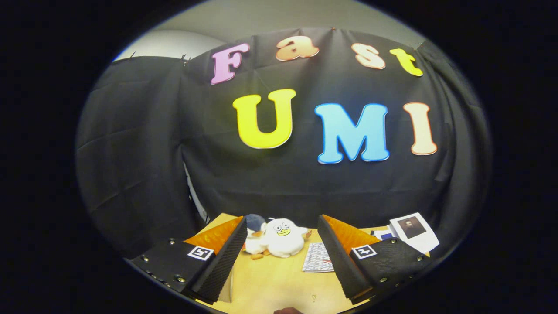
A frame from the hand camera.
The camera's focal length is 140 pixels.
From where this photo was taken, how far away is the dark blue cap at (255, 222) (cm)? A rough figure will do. Around 46 centimeters.
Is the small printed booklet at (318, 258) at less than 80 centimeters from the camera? Yes.
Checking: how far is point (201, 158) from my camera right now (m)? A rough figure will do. 0.87 meters, roughly.
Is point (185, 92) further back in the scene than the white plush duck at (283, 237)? Yes.
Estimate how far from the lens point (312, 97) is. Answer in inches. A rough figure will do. 24 inches.
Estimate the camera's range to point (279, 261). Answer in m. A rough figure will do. Roughly 0.44 meters from the viewpoint.
